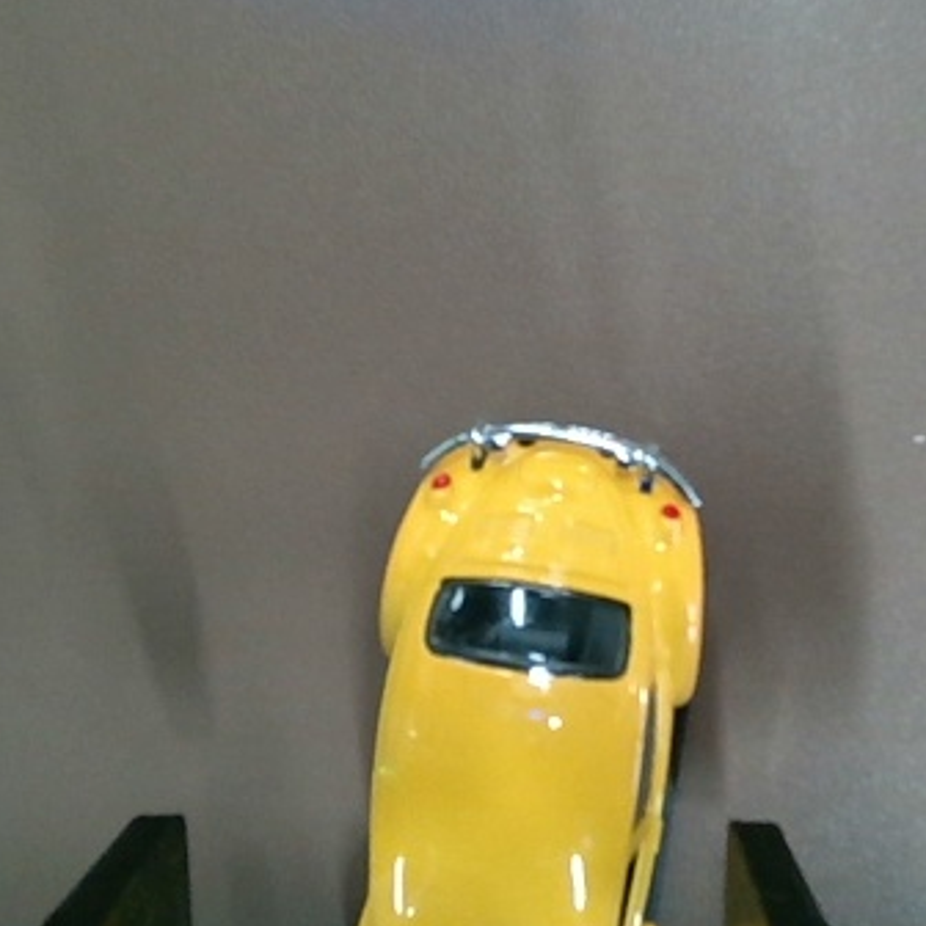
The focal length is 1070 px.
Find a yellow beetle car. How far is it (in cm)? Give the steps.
Pixel: (544, 563)
Edges: (374, 751), (665, 784)
Apparent size = sqrt((665 - 374)^2 + (784 - 751)^2) = 293 px
Real size: about 4.0 cm
Depth = focal length * real size / apparent size = 1070 * 4.0 / 293 = 14.6 cm
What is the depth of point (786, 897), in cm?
12.7
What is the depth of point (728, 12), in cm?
15.2
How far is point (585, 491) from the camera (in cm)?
14.7
